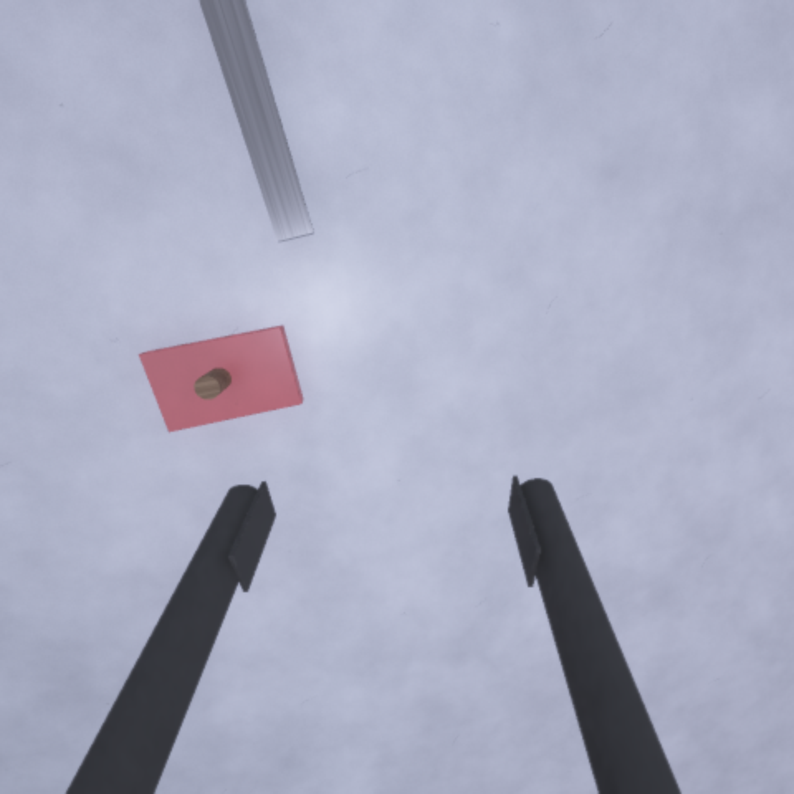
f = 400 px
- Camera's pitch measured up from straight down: 17°
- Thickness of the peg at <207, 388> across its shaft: 0.012m
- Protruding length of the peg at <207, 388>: 0.020m
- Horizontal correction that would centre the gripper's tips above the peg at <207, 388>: 0.083m
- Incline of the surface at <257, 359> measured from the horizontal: 0°
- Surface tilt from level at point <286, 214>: 0°
